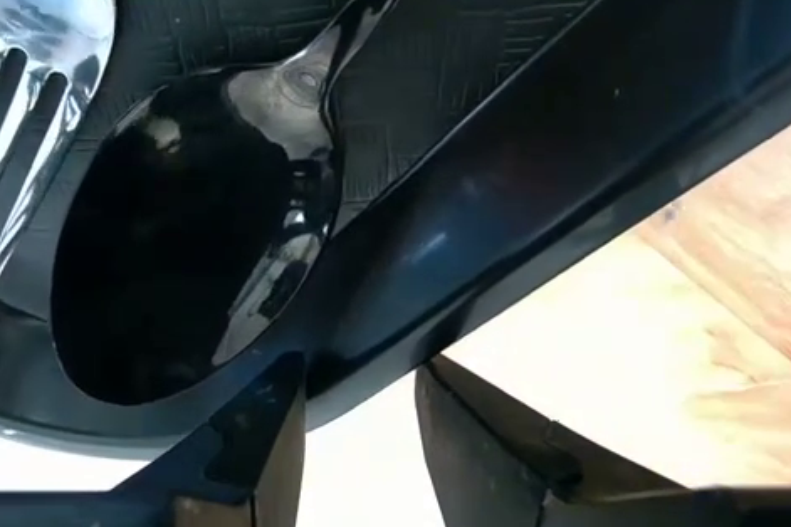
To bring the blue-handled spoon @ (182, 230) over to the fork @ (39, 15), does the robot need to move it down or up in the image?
Up
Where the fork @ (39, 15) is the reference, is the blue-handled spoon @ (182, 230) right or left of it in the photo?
Right
